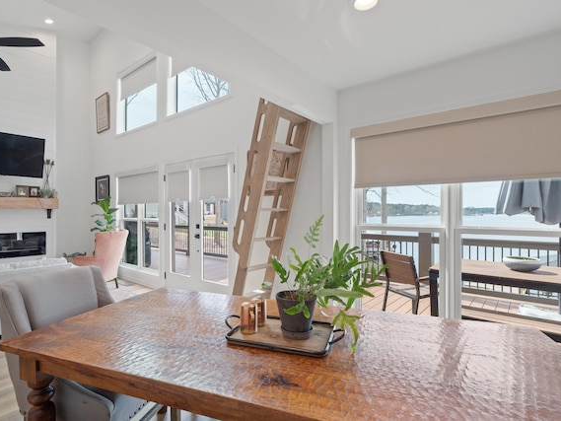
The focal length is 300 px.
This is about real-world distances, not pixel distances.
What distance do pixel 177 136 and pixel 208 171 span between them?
2.88ft

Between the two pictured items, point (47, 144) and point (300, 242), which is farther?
point (47, 144)

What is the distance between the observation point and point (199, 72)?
14.7 feet

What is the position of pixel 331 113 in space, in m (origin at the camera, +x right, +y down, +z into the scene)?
(0.49, -0.94, 2.95)

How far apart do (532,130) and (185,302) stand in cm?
261

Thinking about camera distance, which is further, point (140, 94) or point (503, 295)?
point (140, 94)

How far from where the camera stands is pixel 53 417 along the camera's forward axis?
119 cm

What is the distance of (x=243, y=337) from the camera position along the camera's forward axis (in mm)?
1129

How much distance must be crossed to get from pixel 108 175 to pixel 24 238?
6.01 ft

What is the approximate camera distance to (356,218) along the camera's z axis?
3.06 metres

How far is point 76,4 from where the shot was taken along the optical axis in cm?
134

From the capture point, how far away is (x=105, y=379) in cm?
93

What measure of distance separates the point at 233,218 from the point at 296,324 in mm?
2910

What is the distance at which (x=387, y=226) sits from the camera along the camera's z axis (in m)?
2.92

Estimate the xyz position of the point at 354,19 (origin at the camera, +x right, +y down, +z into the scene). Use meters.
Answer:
(0.47, -1.21, 1.94)

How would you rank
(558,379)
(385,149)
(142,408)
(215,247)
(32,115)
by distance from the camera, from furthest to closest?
(32,115), (215,247), (385,149), (142,408), (558,379)

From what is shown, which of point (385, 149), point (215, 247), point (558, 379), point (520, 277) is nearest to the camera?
point (558, 379)

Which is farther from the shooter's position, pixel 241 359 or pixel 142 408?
pixel 142 408

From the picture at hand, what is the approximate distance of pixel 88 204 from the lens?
6460 millimetres

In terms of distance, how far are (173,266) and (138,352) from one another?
160 inches

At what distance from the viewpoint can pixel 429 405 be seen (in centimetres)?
77

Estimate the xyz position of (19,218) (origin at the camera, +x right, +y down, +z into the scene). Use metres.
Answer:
(-4.70, 0.14, 5.29)

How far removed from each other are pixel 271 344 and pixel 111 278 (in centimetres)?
479
